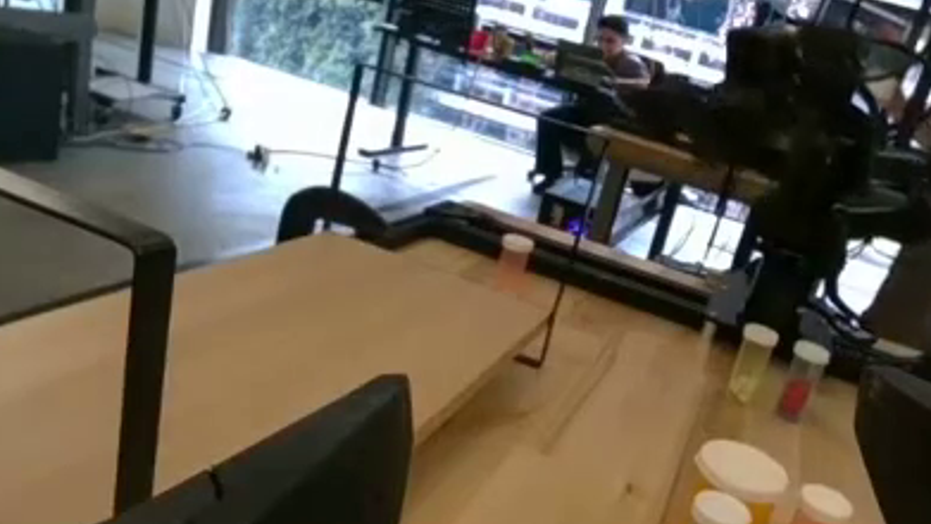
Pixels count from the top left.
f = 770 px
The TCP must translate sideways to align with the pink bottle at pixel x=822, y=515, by 11.8cm right.
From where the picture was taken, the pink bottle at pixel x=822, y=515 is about 38.1cm away.
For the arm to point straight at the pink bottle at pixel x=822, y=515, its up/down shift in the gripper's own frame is 18.8cm down.
